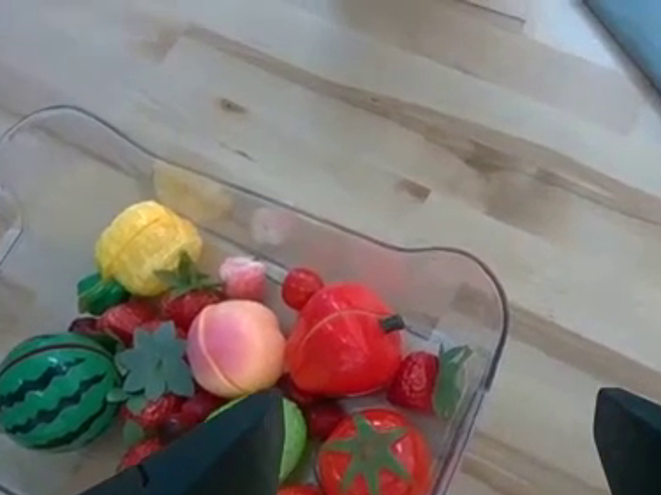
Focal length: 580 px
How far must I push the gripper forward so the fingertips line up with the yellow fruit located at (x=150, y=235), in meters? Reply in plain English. Looks like 0.220 meters.
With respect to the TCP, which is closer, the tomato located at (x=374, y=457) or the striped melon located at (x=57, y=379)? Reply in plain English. Looks like the tomato.
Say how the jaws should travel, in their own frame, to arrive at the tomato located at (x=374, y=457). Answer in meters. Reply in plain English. In the gripper frame, the offset from the fingertips to the tomato located at (x=374, y=457) is 0.023 meters left, 0.100 meters down and 0.132 meters forward.
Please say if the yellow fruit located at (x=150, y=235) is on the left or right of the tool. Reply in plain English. Left, no doubt.
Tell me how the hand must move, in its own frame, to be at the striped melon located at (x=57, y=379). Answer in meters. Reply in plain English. Go 0.181 meters left, 0.073 meters down and 0.158 meters forward.
